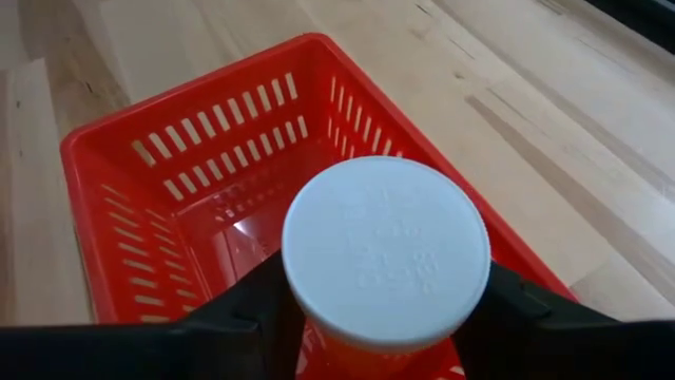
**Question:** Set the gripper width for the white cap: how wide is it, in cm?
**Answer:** Just about 4.4 centimetres.

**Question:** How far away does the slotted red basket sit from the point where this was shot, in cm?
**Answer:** I'd say 15.8 centimetres.

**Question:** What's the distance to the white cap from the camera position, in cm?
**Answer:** I'd say 7.2 centimetres.

